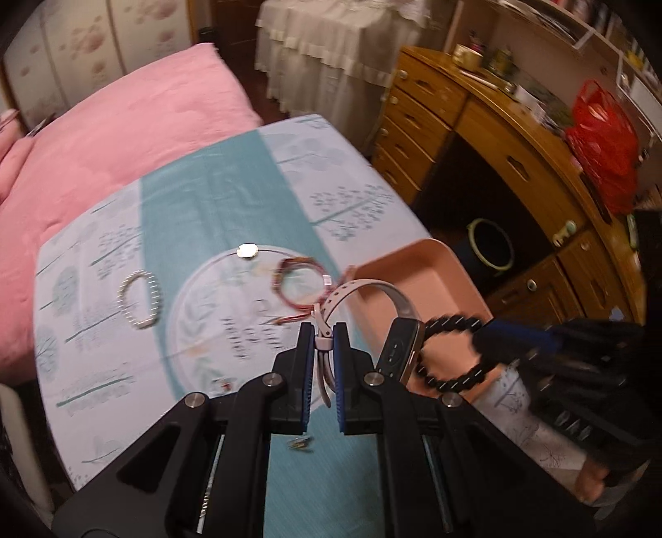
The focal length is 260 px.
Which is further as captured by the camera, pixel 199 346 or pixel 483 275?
pixel 483 275

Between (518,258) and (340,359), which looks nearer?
(340,359)

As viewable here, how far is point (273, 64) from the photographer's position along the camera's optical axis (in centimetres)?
136.9

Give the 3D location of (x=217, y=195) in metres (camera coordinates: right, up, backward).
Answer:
(-0.153, 0.093, -0.334)

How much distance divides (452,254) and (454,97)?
2.161 feet

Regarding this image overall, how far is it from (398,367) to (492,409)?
22.9 centimetres

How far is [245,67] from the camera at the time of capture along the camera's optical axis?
1.955 metres

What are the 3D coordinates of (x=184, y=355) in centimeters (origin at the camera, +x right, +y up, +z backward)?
(-15.1, -10.4, -23.2)

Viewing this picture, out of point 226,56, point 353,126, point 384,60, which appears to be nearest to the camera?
point 384,60

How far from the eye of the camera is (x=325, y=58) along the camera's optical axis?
896 millimetres

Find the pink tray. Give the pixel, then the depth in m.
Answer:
(418, 265), 0.298 m

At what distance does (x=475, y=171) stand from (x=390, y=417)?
3.686 feet

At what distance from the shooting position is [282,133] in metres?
0.409

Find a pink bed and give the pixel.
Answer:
(103, 137)

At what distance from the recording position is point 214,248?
295 millimetres

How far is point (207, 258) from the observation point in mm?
288

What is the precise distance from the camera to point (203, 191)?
33.6 cm

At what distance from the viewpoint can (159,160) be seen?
537 mm

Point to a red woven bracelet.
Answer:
(297, 285)

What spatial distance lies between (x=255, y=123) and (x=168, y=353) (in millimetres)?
637

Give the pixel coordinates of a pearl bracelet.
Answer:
[141, 297]

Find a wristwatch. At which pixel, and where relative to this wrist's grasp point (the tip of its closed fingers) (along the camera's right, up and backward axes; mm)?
[400, 348], offset (42, -14, -1)
